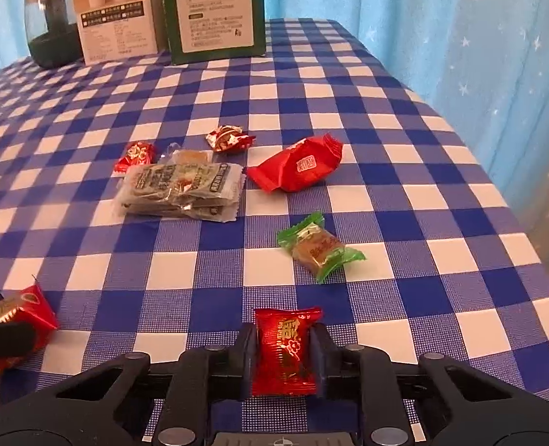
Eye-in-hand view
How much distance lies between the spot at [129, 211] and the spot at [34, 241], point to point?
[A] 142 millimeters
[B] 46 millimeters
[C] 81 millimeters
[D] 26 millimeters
[C]

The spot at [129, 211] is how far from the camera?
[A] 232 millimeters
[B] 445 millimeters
[A]

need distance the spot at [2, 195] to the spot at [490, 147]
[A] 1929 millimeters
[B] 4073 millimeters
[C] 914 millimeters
[C]

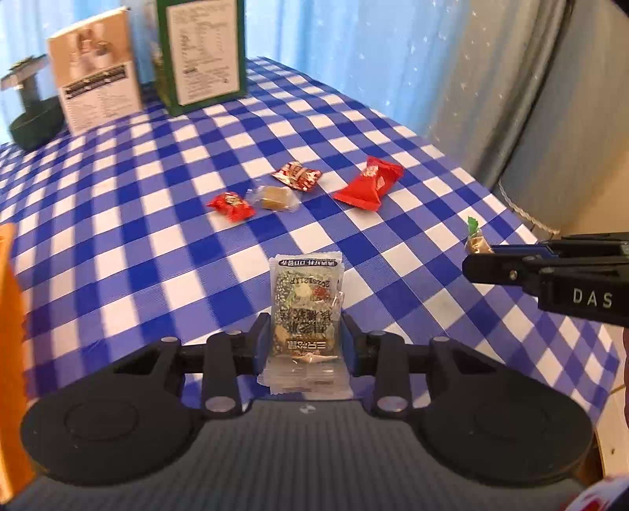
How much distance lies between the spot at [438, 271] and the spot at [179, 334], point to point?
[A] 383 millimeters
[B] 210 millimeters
[B]

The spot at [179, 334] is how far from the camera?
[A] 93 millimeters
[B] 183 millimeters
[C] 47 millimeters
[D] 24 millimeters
[B]

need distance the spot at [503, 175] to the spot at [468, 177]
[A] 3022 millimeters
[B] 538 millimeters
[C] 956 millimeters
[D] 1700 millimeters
[C]

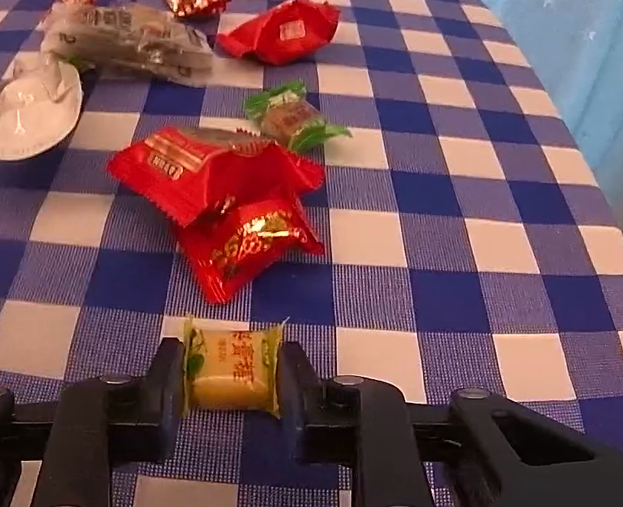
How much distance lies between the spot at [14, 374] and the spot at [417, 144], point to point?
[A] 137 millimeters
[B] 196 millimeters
[B]

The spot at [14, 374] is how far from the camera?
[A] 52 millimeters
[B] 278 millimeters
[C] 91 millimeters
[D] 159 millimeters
[D]

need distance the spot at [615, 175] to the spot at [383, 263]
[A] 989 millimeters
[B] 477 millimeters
[A]

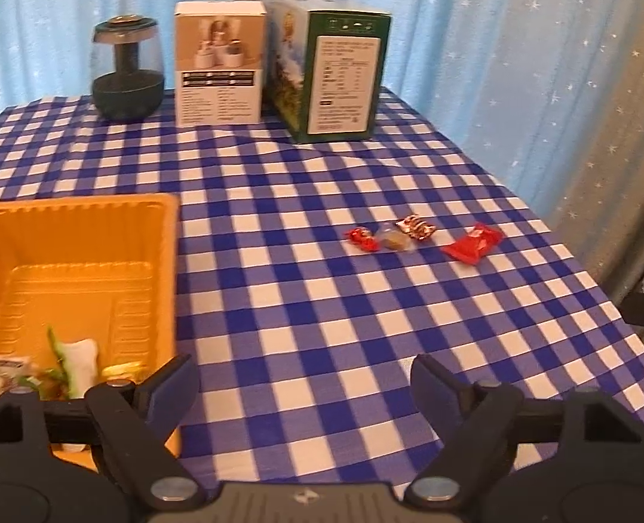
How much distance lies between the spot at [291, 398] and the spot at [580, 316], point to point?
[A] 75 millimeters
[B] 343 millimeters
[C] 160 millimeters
[B]

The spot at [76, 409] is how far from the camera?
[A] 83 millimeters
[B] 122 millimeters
[A]

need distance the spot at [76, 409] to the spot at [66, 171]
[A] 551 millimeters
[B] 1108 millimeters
[A]

